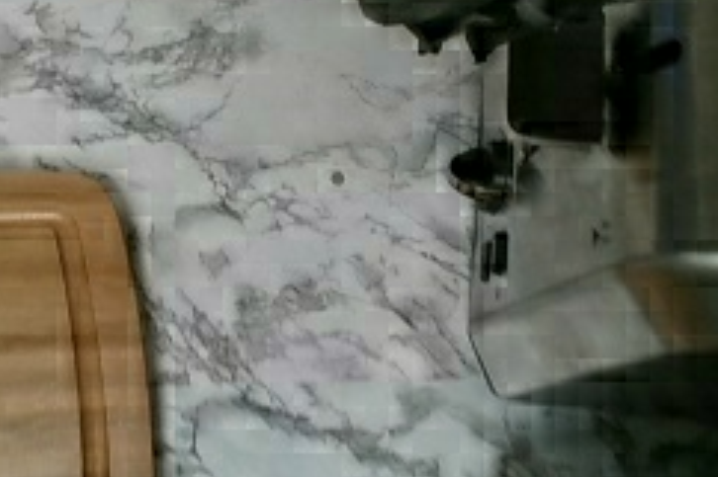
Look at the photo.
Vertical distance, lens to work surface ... 379 mm
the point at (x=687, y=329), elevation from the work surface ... 158 mm
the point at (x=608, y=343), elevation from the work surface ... 127 mm
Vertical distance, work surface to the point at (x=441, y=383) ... 0 mm
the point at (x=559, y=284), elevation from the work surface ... 113 mm
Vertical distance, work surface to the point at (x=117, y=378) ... 19 mm
